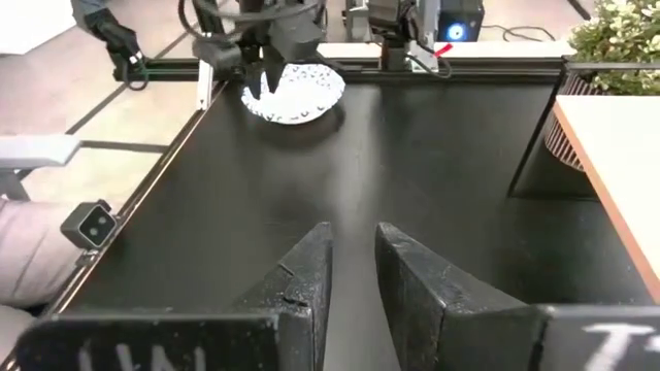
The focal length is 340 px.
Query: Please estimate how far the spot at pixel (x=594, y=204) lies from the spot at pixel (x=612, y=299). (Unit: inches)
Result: 5.6
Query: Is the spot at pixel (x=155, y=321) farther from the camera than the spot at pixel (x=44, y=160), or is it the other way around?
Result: spot at pixel (x=44, y=160)
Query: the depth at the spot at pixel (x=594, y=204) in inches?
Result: 17.1
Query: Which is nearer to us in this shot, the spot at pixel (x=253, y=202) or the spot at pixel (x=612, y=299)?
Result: spot at pixel (x=612, y=299)
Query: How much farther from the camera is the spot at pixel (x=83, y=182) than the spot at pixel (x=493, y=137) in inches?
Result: 60.1
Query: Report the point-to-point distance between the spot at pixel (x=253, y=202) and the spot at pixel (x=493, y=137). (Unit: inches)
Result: 15.9
